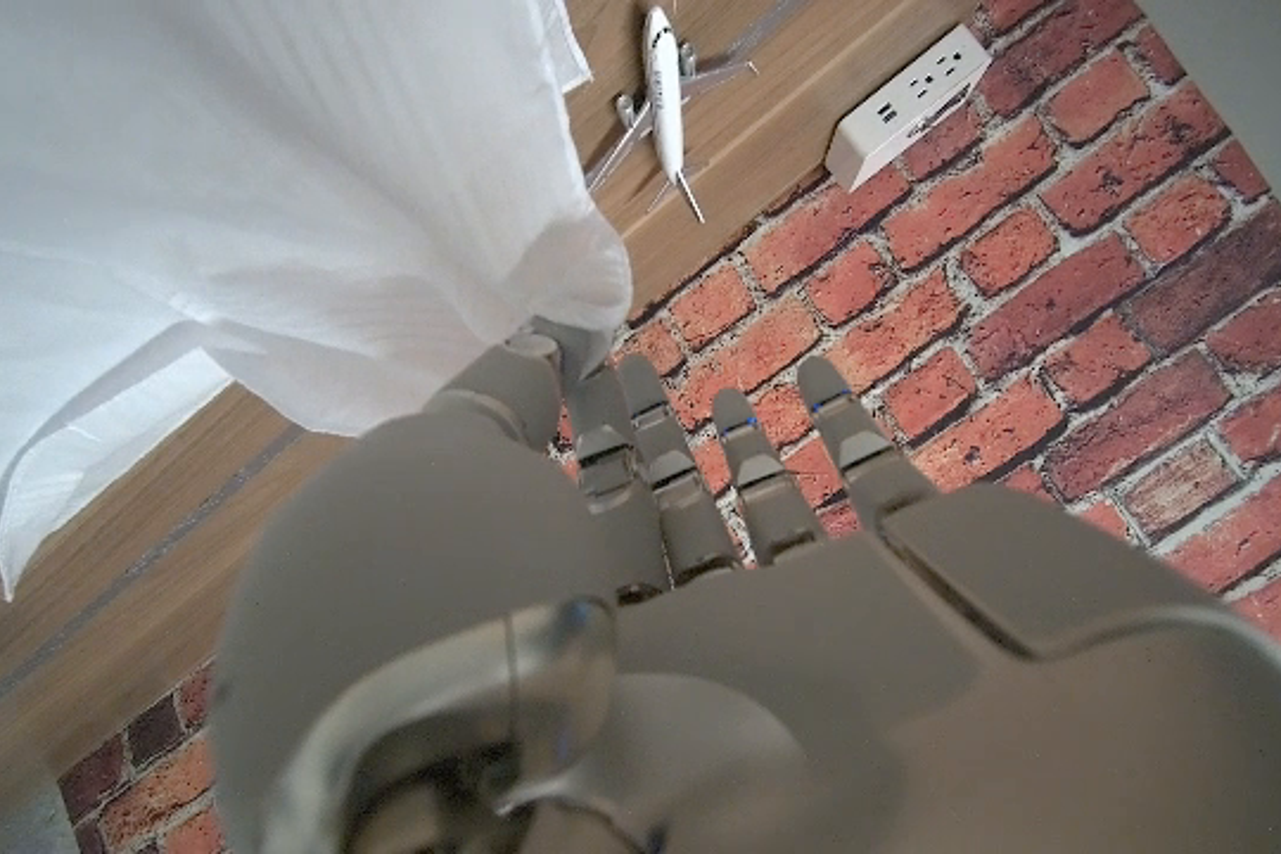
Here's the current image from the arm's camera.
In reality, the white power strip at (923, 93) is 5.8 centimetres wide.
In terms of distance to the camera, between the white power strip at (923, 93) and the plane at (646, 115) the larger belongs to the white power strip.
